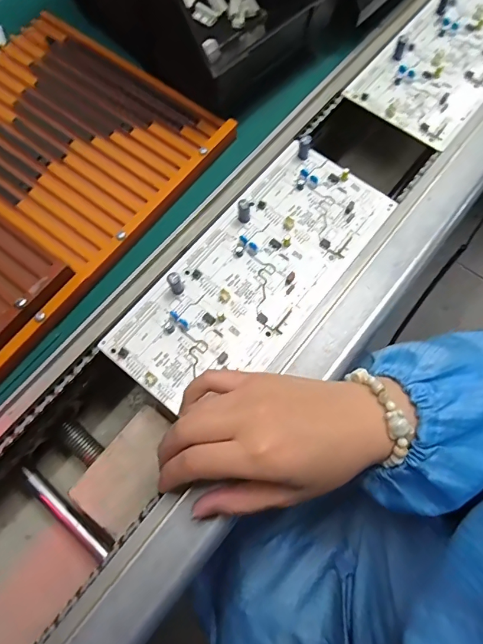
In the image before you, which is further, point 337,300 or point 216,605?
point 216,605

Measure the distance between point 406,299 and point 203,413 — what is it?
91.5 centimetres

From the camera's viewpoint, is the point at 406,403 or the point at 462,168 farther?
the point at 462,168

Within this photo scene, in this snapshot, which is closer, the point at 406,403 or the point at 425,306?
the point at 406,403

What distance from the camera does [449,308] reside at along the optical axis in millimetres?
1159

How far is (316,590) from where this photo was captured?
392 millimetres

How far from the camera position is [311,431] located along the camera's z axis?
244 millimetres

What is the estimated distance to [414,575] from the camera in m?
0.342

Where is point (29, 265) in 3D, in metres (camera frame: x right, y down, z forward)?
(-0.155, -0.041, 0.312)

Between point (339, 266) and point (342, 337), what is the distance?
63 millimetres

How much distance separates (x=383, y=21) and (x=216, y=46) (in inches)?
6.73

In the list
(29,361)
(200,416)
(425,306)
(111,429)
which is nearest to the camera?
(200,416)

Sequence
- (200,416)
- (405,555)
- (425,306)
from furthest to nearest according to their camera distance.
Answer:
(425,306), (405,555), (200,416)

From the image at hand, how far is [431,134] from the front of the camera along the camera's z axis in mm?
388

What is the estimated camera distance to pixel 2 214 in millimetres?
329

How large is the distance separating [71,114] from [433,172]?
0.322 metres

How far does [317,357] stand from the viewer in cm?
31.0

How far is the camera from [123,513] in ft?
1.084

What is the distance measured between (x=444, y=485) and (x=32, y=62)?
0.491m

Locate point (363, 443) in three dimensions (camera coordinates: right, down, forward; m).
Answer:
(0.073, 0.073, 0.254)

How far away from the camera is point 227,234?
360 millimetres

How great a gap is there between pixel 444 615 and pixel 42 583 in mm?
316

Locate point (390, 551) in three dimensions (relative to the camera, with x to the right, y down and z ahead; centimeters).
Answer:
(12.8, 19.7, 36.5)
